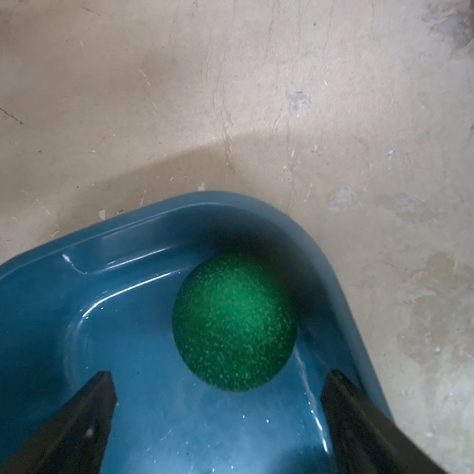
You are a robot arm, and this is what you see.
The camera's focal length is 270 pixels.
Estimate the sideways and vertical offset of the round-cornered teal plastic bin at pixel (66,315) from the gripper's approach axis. 3.5 inches to the left, 0.8 inches down
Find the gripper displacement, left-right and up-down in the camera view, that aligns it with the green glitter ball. 0.3 inches to the right, 0.4 inches up
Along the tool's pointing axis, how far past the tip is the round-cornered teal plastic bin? 2.3 inches
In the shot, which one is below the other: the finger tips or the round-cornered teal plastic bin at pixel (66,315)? the finger tips
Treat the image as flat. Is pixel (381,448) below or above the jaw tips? below
